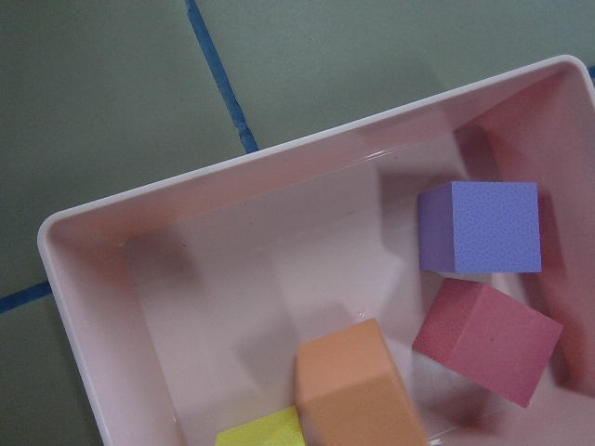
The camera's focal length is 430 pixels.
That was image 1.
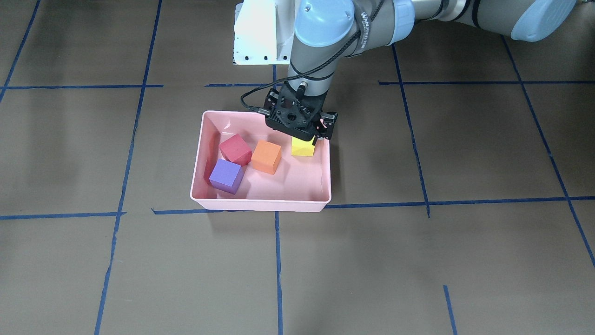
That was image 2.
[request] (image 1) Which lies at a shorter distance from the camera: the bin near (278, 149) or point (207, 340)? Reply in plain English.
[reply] Depth-wise, of the bin near (278, 149) and point (207, 340), the nearer is the bin near (278, 149).
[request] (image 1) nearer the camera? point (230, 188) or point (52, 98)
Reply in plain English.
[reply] Comparing how far point (230, 188) and point (52, 98) are from the camera, the nearer is point (230, 188).
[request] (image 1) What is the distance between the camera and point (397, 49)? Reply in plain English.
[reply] Point (397, 49) appears at a camera distance of 0.356 m.
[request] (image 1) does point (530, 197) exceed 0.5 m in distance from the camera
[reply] no
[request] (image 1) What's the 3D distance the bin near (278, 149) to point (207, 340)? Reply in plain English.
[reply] The distance from the bin near (278, 149) to point (207, 340) is 0.164 m.
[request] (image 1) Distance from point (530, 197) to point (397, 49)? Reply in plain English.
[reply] Straight-line distance, point (397, 49) to point (530, 197): 0.160 m.
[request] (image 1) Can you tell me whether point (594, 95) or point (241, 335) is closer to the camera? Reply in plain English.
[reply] Between point (594, 95) and point (241, 335), the one more in the foreground is point (594, 95).
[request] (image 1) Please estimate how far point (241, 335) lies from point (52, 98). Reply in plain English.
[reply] In the real scene, point (241, 335) and point (52, 98) are separated by 0.229 m, point to point.
